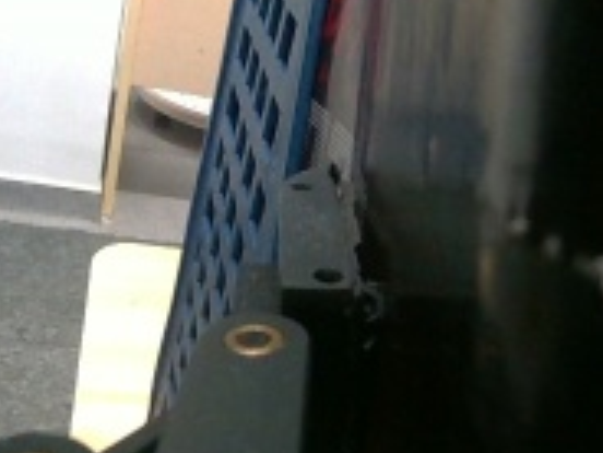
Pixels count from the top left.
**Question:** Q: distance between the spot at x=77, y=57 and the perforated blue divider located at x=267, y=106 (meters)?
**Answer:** 1.37

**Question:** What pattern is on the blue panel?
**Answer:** Rows of diamond-like holes

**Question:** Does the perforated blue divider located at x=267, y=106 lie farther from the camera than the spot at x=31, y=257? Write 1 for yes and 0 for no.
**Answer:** 0

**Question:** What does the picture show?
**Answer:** A dark gripper part with a brass-coloured ring sits beside a blue panel full of holes, with a dark, blurry area on the right and a grey floor on the left.

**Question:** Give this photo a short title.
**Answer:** Gripper beside a blue lattice panel

